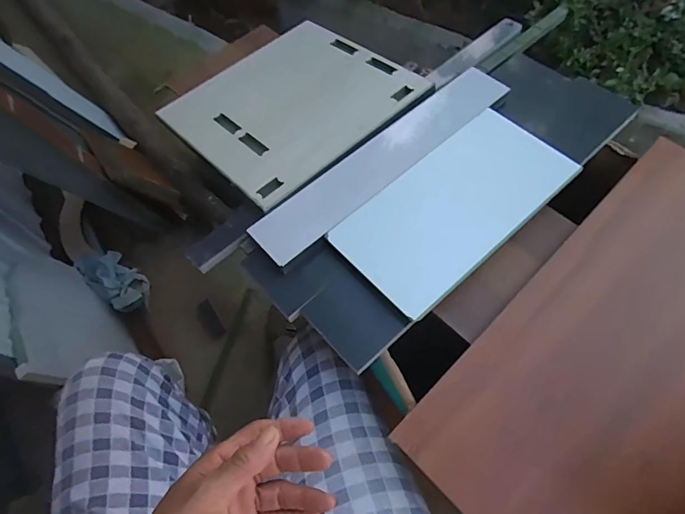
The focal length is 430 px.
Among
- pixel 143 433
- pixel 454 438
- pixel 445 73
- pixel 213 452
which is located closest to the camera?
pixel 213 452

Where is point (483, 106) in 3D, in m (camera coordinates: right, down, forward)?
(0.195, -0.209, 0.592)

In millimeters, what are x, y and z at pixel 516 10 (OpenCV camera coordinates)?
(645, -910, 1577)

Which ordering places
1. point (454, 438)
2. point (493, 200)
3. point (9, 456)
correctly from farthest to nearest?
1. point (9, 456)
2. point (493, 200)
3. point (454, 438)

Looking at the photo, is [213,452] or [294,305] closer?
[213,452]

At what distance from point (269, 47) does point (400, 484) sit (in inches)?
26.75

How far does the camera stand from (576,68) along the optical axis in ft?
4.342

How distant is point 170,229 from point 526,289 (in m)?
0.998

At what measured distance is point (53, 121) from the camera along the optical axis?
1.061 metres

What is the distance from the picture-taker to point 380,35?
1777 millimetres

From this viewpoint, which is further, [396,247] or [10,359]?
[10,359]

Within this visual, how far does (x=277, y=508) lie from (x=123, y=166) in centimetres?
98.7

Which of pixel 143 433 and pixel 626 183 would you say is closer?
pixel 143 433

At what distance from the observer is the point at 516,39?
695 millimetres

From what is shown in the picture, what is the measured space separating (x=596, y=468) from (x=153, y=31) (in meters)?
1.680

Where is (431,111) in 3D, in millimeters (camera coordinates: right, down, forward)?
(123, -201, 589)

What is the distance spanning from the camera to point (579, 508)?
1.268ft

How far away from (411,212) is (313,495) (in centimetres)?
33.4

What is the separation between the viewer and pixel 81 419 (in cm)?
47.2

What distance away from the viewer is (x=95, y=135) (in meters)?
1.166

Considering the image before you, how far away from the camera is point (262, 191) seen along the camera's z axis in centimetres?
53.6

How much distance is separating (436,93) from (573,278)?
31.5 cm

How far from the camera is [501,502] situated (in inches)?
15.30
